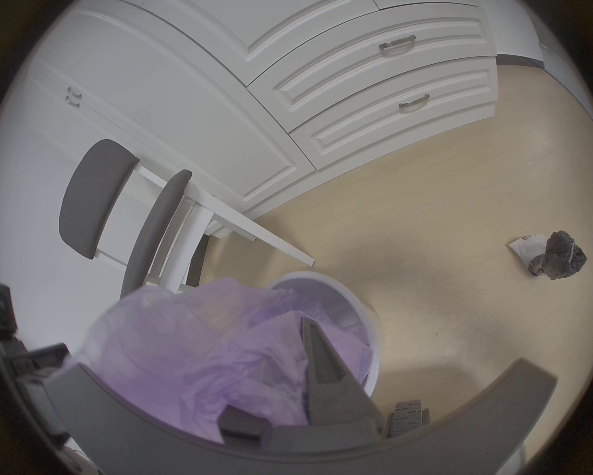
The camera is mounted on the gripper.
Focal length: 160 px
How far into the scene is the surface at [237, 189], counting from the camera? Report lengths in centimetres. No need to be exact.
64 cm
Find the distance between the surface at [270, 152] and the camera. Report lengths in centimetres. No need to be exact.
50 cm
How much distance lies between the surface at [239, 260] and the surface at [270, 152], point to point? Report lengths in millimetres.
536 mm
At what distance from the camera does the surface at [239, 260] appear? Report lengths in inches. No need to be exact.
31 in
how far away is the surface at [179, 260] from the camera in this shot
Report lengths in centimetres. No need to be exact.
24 cm
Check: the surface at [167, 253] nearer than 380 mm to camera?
yes
